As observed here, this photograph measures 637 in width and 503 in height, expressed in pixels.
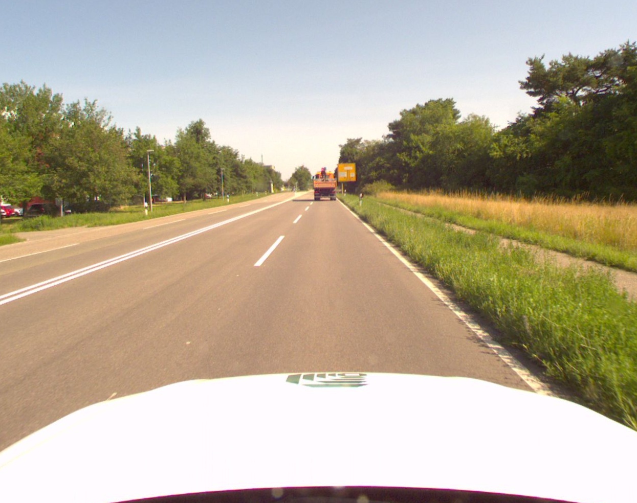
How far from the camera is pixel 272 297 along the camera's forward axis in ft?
23.1

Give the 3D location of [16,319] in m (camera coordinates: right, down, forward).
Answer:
(-3.55, 0.76, 6.00)

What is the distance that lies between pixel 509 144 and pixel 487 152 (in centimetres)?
653

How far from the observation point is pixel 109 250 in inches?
508

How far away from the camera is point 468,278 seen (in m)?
6.60

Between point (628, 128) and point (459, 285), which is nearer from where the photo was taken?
point (459, 285)

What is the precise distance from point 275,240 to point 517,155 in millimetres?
38737

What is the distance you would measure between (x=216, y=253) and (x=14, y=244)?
9.90 metres

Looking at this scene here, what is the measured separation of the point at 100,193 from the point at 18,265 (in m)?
34.3

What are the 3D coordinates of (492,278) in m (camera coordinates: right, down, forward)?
(2.20, 0.32, 6.37)

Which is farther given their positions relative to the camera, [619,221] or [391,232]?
[391,232]

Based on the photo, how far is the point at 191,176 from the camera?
234ft

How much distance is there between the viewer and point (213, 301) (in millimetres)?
6793

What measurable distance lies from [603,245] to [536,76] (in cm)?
4428

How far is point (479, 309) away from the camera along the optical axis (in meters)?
6.07

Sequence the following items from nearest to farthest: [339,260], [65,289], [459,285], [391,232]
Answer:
1. [459,285]
2. [65,289]
3. [339,260]
4. [391,232]

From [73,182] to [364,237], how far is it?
112 ft

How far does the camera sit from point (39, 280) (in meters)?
8.78

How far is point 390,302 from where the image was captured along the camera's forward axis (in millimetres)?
6614

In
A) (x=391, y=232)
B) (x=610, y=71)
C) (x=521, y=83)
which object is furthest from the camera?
(x=521, y=83)

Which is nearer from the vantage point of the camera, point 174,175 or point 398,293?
point 398,293

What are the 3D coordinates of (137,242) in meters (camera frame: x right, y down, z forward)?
(-5.34, -0.31, 14.79)

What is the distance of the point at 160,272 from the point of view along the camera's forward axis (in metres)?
9.19
